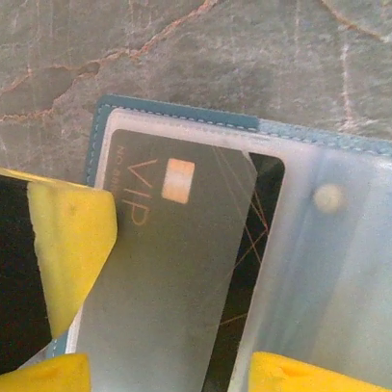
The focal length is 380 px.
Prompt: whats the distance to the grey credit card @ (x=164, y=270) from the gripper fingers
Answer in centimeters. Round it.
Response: 3

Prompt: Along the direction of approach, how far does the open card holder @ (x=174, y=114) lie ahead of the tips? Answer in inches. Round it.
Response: 2

